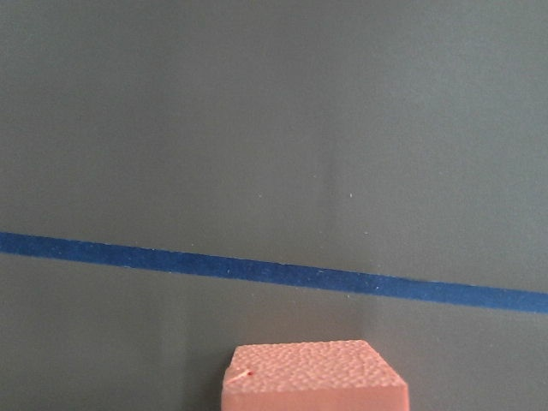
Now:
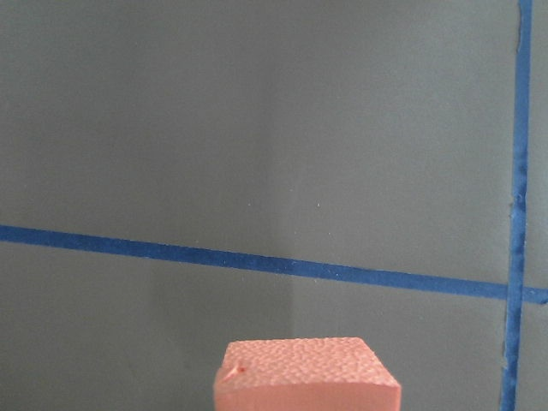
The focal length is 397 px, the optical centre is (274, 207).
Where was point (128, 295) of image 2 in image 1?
[103, 316]
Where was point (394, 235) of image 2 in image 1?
[452, 235]
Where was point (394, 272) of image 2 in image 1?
[453, 284]
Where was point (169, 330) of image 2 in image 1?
[157, 362]
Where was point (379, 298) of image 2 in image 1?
[434, 318]
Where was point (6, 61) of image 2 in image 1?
out of view
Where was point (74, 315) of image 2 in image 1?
[33, 342]
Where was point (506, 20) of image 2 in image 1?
out of view
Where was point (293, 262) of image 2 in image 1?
[318, 271]
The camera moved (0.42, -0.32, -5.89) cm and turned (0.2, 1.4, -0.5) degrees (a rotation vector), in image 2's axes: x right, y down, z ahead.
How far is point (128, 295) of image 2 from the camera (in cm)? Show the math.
Match in image 1: (103, 316)
Lens distortion: small
Corrected for the turn = (103, 316) rotated by (-0.2, -1.4, 0.5) degrees = (90, 317)
Parallax in x = 90 - 128 = -38 px
Pixels from centre = 90 - 274 = -184 px
Depth = (focal length × move right - pixels from centre × move ahead) / parallax = (397 × 0.42 - (-184) × (-5.89)) / (-38) = (166.74 - 1083.76) / (-38) = -917.02 / (-38) = 24.1 cm
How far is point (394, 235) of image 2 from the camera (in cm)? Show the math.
Match in image 1: (452, 235)
Lens distortion: small
Corrected for the turn = (452, 235) rotated by (-0.2, -1.4, 0.5) degrees = (440, 238)
Parallax in x = 440 - 394 = 46 px
Pixels from centre = 440 - 274 = 166 px
Depth = (focal length × move right - pixels from centre × move ahead) / parallax = (397 × 0.42 - 166 × (-5.89)) / 46 = (166.74 - (-977.74)) / 46 = 1144.48 / 46 = 24.9 cm
